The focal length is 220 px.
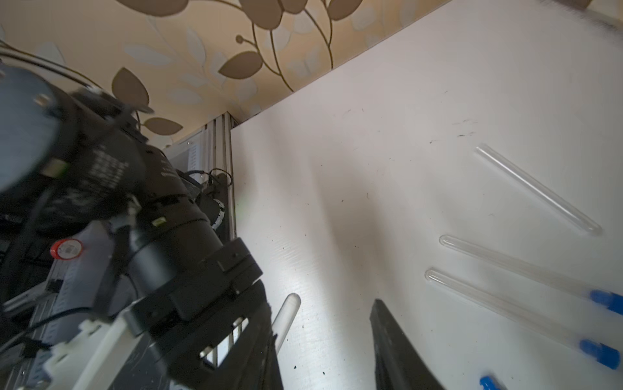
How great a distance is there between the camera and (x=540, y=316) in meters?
0.22

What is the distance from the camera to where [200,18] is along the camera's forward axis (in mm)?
448

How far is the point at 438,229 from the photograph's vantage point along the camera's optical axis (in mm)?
290

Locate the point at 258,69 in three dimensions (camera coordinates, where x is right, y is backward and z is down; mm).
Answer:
(-147, -553, -287)

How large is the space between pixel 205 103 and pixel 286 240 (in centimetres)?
44.3

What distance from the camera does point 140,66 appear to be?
0.49 metres

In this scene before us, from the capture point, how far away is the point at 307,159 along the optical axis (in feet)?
1.39

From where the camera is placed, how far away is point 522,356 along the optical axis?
217 mm

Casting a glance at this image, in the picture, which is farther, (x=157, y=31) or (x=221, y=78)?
(x=221, y=78)

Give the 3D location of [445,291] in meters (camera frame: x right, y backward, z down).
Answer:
(0.154, -0.261, 0.111)

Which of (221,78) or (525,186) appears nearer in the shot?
(525,186)

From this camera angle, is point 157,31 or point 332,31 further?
point 332,31

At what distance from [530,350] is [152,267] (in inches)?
13.43

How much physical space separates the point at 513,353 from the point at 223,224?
1.450ft

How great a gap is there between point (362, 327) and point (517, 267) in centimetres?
18.9

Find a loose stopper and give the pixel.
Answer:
(488, 383)

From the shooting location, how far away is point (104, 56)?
1.496ft

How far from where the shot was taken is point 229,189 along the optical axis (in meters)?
0.47
